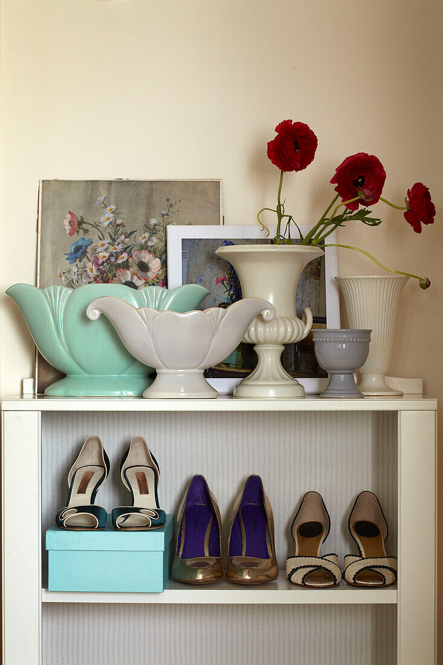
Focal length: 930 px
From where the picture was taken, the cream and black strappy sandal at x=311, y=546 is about 1.550 m away.
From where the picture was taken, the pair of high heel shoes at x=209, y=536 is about 1.539 m away.
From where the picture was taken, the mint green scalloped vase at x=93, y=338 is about 1.468 m away.
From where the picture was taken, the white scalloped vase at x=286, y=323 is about 1.480 m away.
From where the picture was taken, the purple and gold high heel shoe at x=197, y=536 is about 1.534 m away.
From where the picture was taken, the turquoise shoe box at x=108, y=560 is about 1.417 m away.
